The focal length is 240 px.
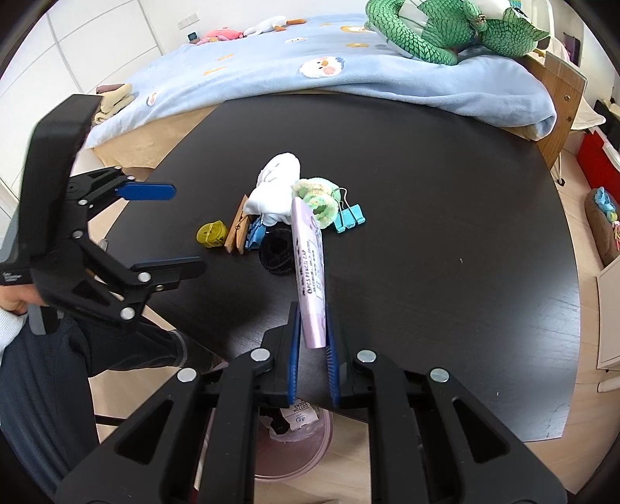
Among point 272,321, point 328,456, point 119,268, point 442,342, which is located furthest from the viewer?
point 328,456

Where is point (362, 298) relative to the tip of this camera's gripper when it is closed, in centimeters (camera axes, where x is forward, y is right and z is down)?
(3.3, 3.6, -0.4)

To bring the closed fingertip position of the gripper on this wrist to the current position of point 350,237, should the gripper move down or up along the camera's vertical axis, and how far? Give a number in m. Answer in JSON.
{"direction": "up", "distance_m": 0.048}

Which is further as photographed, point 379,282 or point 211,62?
point 211,62

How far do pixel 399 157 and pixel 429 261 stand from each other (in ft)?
0.410

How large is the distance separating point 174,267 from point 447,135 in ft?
1.053

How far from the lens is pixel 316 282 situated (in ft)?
0.368

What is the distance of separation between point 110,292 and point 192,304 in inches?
3.68

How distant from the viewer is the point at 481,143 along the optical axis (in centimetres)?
22.6

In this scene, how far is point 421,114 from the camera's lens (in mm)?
270

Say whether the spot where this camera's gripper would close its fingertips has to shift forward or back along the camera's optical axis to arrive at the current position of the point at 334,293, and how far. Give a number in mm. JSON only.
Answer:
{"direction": "forward", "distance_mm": 38}

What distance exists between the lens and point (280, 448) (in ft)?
1.163

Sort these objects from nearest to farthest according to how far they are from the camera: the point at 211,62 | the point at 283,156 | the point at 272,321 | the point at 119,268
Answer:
1. the point at 119,268
2. the point at 272,321
3. the point at 283,156
4. the point at 211,62

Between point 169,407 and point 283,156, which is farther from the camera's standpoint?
point 283,156

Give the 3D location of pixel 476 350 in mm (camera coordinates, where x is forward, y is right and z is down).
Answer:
(125, 115, 68)

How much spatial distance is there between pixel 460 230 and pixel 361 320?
115 millimetres

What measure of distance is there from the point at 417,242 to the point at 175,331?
0.512 meters

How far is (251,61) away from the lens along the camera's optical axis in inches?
17.87

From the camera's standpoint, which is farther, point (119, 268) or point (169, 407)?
point (119, 268)

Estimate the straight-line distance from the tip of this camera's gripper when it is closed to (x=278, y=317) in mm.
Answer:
45

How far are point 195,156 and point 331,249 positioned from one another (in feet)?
0.850

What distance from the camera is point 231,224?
218 mm

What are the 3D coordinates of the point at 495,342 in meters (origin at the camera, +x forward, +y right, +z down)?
(0.123, 0.133, 0.066)

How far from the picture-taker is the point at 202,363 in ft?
1.552

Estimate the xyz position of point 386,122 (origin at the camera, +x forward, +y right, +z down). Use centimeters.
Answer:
(26.6, 10.0, -16.8)

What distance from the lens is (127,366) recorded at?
269 millimetres

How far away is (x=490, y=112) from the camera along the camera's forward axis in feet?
0.738
